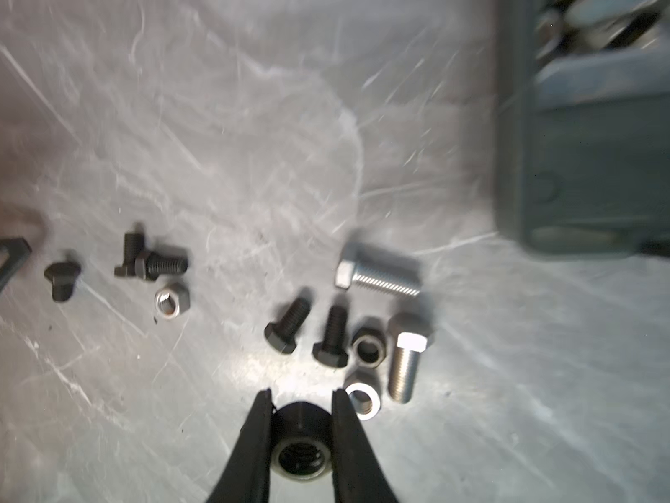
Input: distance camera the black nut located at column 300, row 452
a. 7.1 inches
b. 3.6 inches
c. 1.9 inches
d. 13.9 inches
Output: b
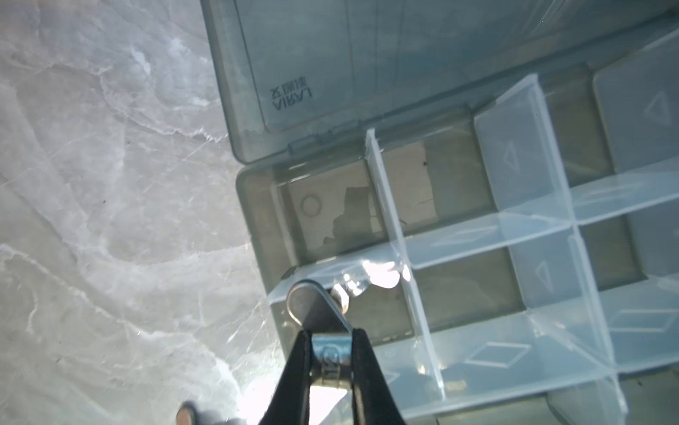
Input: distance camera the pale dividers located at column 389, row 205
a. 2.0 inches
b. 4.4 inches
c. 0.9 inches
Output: b
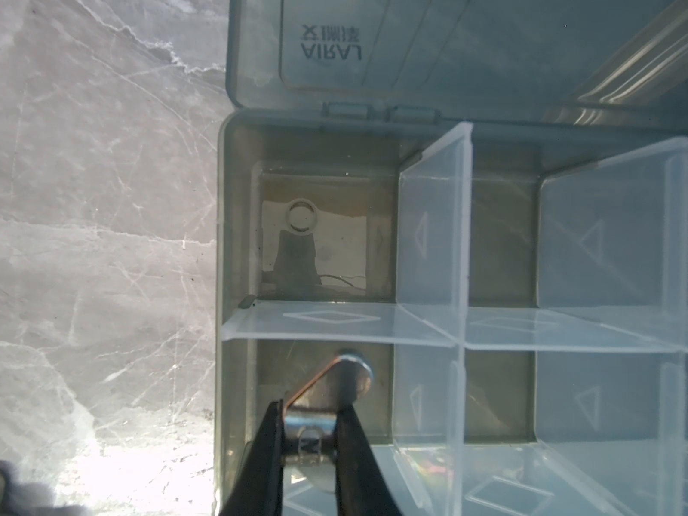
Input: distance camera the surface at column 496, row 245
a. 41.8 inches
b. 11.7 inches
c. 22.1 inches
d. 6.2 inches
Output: d
